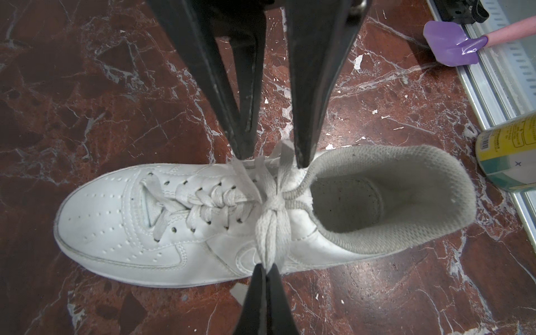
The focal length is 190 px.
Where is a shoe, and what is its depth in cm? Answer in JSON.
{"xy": [157, 225], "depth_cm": 12.4}
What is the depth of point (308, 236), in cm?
10.2
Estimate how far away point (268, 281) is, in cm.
7.9
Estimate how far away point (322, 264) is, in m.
0.123
